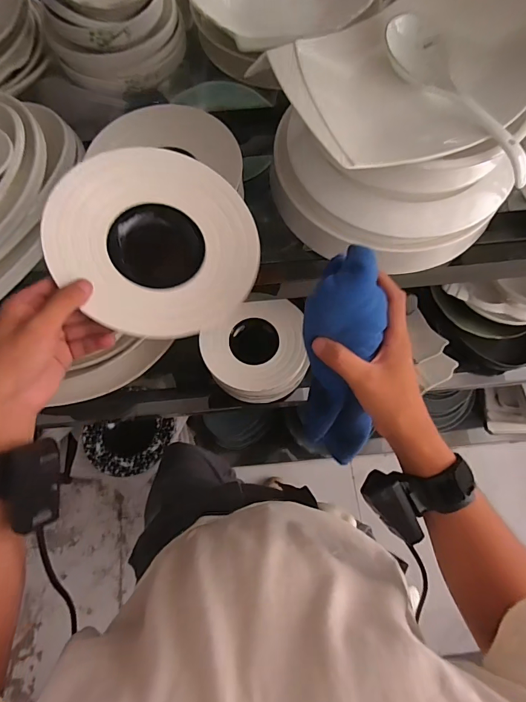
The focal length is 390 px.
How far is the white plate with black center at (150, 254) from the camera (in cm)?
38.3
